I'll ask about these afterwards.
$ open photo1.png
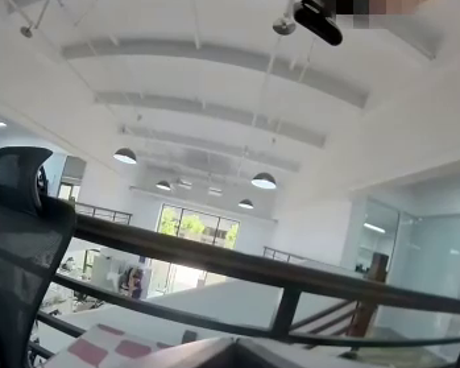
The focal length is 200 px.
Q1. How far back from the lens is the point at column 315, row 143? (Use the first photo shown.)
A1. From where the picture was taken, the point at column 315, row 143 is about 4.48 m away.

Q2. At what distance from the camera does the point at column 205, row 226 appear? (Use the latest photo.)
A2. The estimated depth of the point at column 205, row 226 from the camera is 5.62 m.

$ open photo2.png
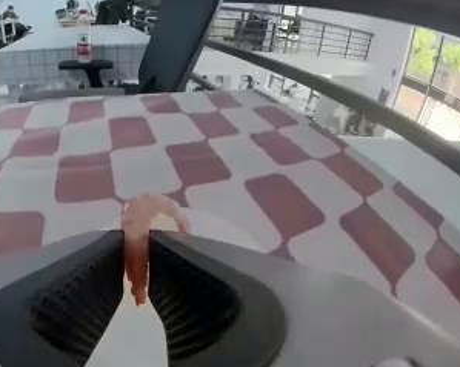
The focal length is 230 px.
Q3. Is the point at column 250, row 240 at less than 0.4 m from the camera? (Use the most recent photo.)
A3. Yes.

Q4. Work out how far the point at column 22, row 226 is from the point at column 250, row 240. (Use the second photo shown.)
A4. Taking depth into account, the point at column 22, row 226 and the point at column 250, row 240 are 0.20 m apart.

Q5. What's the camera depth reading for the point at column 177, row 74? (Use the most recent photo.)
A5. Looking through the camera, the point at column 177, row 74 is about 0.55 m away.

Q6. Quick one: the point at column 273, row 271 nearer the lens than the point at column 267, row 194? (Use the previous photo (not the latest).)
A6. Yes.

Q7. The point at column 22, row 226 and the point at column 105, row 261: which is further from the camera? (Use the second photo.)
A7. Ranking the point at column 22, row 226 and the point at column 105, row 261 by depth, the farther comes out as the point at column 22, row 226.

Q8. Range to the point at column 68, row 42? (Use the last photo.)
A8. The point at column 68, row 42 has a depth from the camera of 0.74 m.

